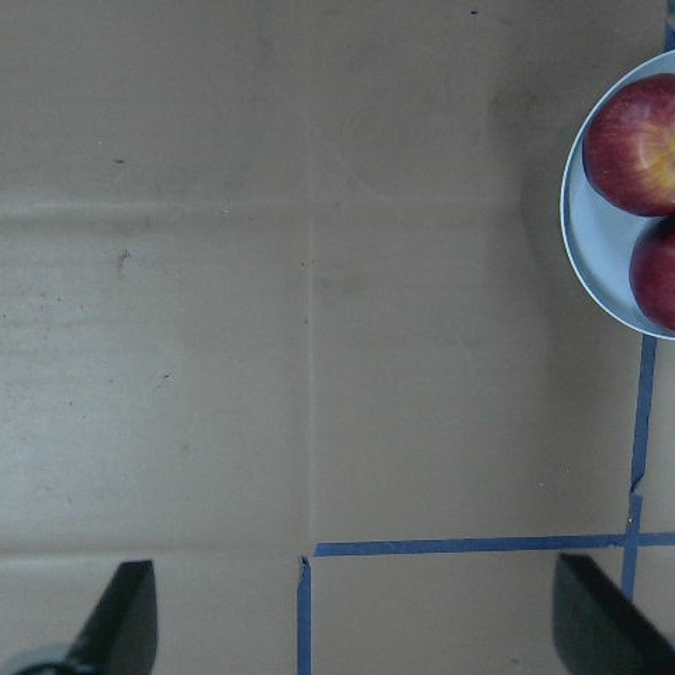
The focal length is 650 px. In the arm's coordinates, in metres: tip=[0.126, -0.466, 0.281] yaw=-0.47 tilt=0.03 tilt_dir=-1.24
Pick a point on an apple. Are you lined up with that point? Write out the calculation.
Apple: pixel (663, 139)
Spot straight below the gripper: (311, 374)
Offset right in the image ~ 0.191 m
Offset up in the image ~ 0.139 m
Image right, in the arm's axes = (cos(yaw), sin(yaw)) = (cos(-0.47), sin(-0.47)) = (0.892, -0.453)
Image up, in the arm's axes = (-sin(yaw), cos(yaw)) = (0.453, 0.892)
Move = offset right * image right + offset up * image up = 0.191 * (0.892, -0.453) + 0.139 * (0.453, 0.892) = (0.233, 0.037) m
Goal = tip + move = (0.126, -0.466) + (0.233, 0.037) = (0.359, -0.429) m
Length of the move = sqrt(0.233**2 + 0.037**2) = 0.236 m
Lined up (within 0.02 m)? 0.236 >= 0.02, so no
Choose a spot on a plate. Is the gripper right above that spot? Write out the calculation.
Plate: pixel (601, 235)
Spot straight below the gripper: (311, 374)
Offset right in the image ~ 0.189 m
Offset up in the image ~ 0.091 m
Image right, in the arm's axes = (cos(yaw), sin(yaw)) = (cos(-0.47), sin(-0.47)) = (0.892, -0.453)
Image up, in the arm's axes = (-sin(yaw), cos(yaw)) = (0.453, 0.892)
Move = offset right * image right + offset up * image up = 0.189 * (0.892, -0.453) + 0.091 * (0.453, 0.892) = (0.210, -0.004) m
Goal = tip + move = (0.126, -0.466) + (0.210, -0.004) = (0.336, -0.470) m
Length of the move = sqrt(0.210**2 + (-0.004)**2) = 0.210 m
Lined up (within 0.02 m)? 0.210 >= 0.02, so no
